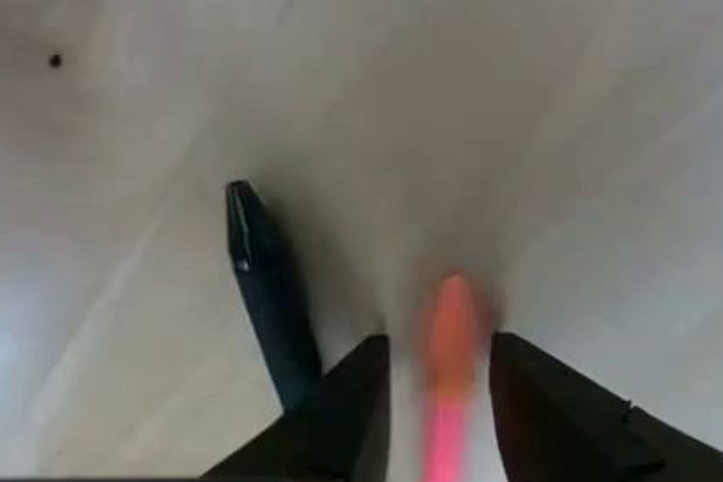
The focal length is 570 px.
<question>Relative to my fingertips, how far to the side is the short dark crayon @ <267, 295>, in cm? No need to be exact.</question>
<answer>3 to the left</answer>
<question>Up or down, going by the wrist camera, to point the end effector at the short dark crayon @ <267, 295>?</question>
<answer>up</answer>
<question>What depth does the camera see the pink pencil @ <444, 405> at, in cm? No need to be exact. Number only.</question>
<answer>12</answer>
<question>What's the distance to the short dark crayon @ <267, 295> from the camera position, in cm? No need to be exact. Number only.</question>
<answer>10</answer>
